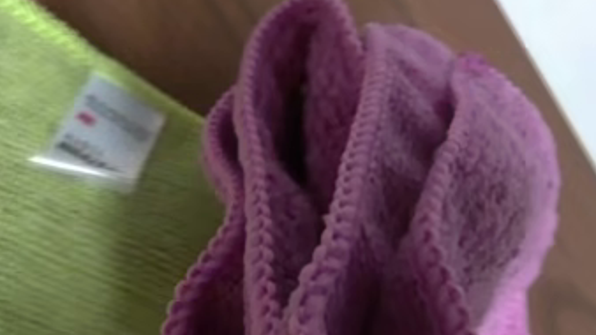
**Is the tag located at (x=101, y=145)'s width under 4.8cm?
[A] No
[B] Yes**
[B]

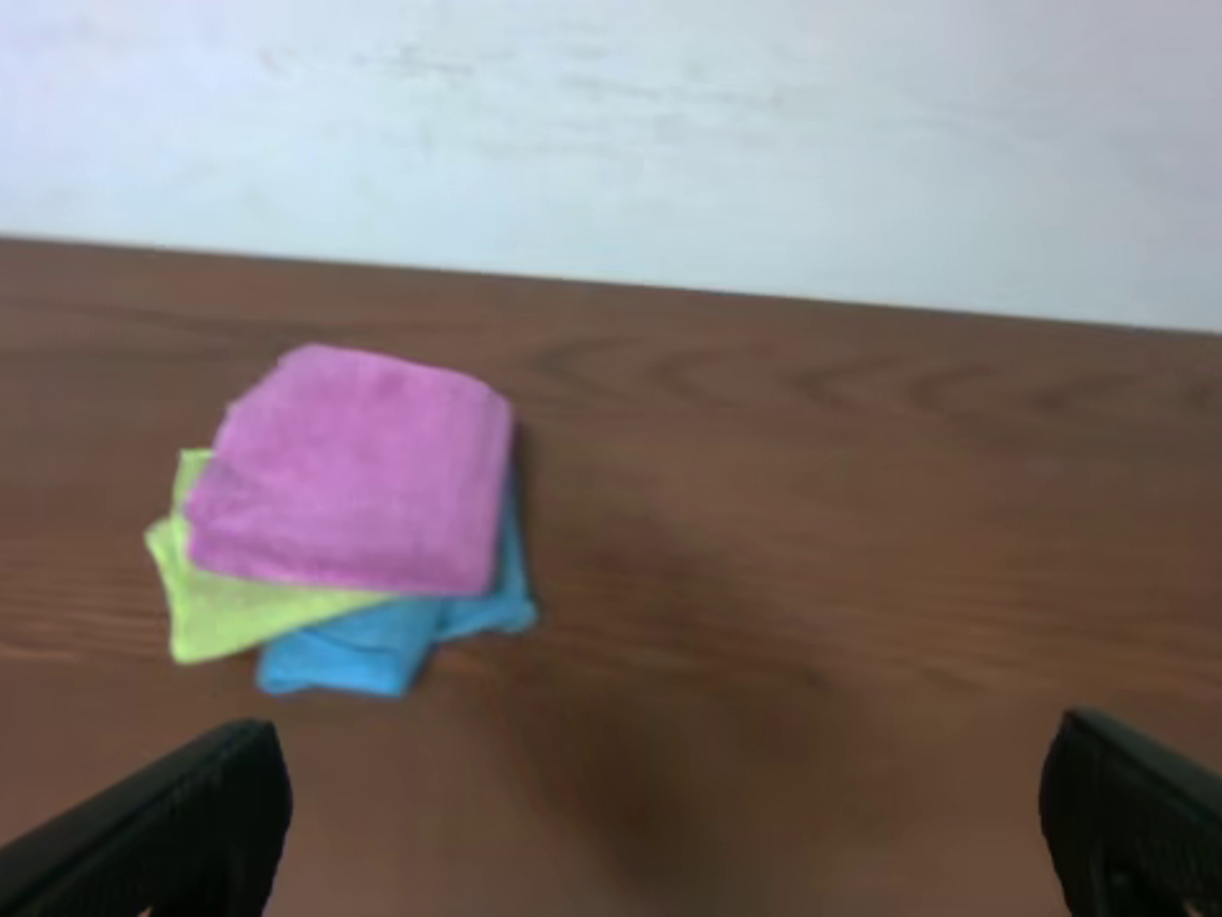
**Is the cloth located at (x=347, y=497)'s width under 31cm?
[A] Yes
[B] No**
[A]

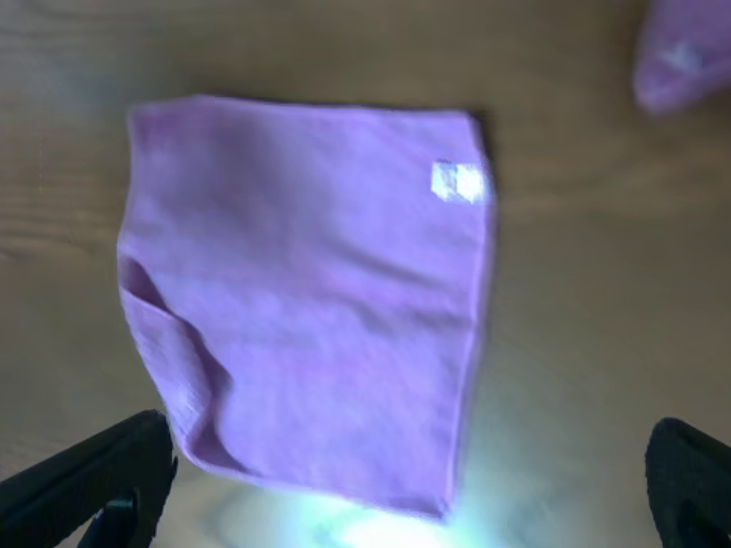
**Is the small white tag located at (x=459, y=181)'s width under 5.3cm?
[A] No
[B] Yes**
[B]

